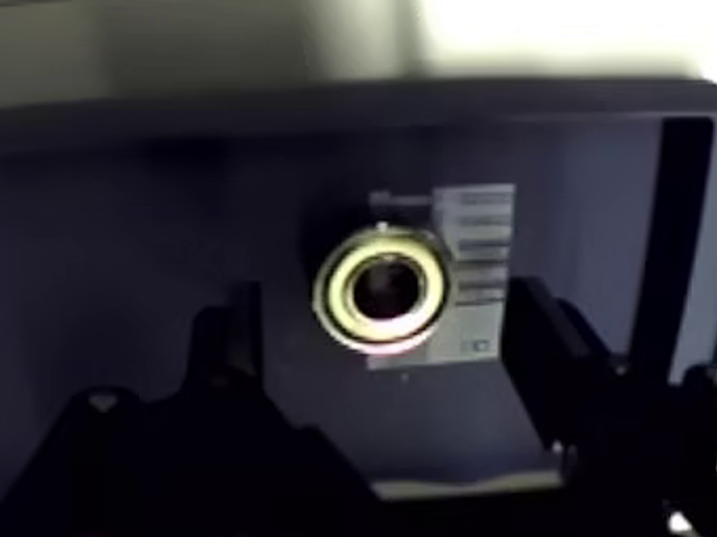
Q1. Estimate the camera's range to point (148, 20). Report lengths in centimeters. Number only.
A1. 17.0

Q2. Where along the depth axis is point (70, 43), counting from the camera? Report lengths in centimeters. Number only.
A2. 16.9

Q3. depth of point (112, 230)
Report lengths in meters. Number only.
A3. 0.186

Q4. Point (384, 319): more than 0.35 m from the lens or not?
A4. nope

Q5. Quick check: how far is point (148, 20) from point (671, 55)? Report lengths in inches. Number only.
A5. 5.1

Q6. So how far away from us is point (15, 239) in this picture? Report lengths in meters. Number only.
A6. 0.183

